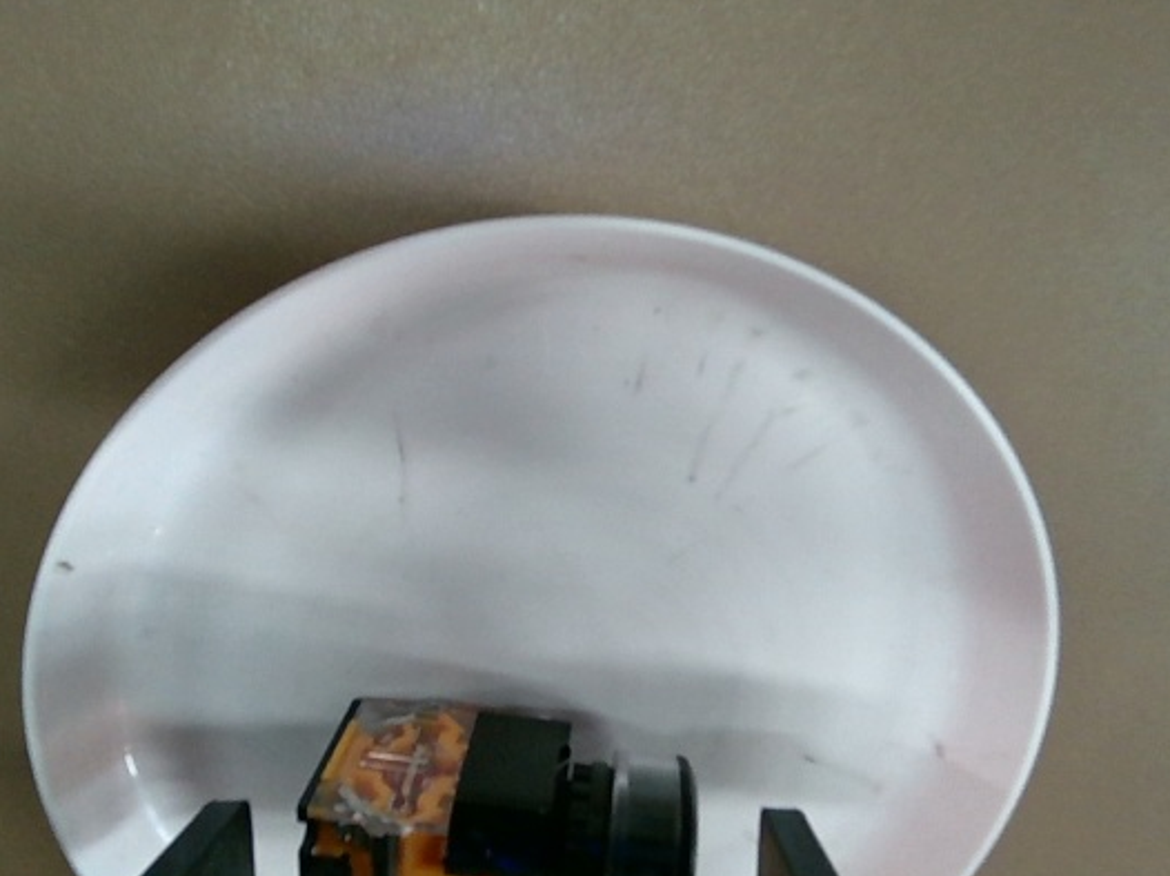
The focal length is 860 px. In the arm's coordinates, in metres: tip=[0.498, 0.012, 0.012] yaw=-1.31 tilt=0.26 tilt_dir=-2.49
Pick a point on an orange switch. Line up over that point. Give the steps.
Orange switch: at (488, 825)
Going straight down, the gripper lands at: (514, 828)
Error right in the picture ≈ -0.005 m
Error up in the picture ≈ 0.014 m
Picture right, in the arm's axes = (cos(yaw), sin(yaw)) = (cos(-1.31), sin(-1.31)) = (0.258, -0.966)
Picture up, in the arm's axes = (-sin(yaw), cos(yaw)) = (0.966, 0.258)
Move = error right · picture right + error up · picture up = -0.005 · (0.258, -0.966) + 0.014 · (0.966, 0.258) = (0.012, 0.008) m
New position = tip + move = (0.498, 0.012) + (0.012, 0.008) = (0.510, 0.020) m
Length of the move = √(0.012² + 0.008²) = 0.014 m
Already lined up (within 0.02 m)? 0.014 < 0.02, so yes
